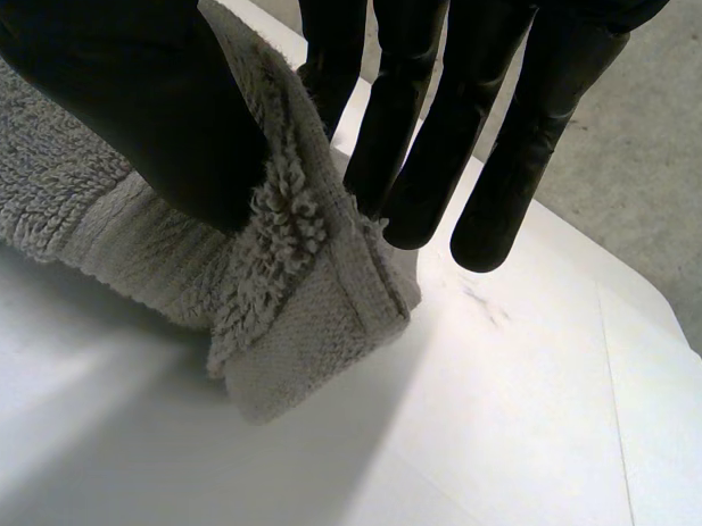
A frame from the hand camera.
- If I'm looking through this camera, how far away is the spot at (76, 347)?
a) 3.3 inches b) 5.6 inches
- b) 5.6 inches
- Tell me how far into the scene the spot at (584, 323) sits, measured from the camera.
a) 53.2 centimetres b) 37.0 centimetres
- b) 37.0 centimetres
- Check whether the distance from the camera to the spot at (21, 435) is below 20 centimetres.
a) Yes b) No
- a) Yes
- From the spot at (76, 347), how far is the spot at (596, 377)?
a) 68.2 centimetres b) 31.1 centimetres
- b) 31.1 centimetres
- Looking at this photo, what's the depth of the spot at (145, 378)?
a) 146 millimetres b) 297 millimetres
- a) 146 millimetres
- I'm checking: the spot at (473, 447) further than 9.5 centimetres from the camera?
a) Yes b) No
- a) Yes
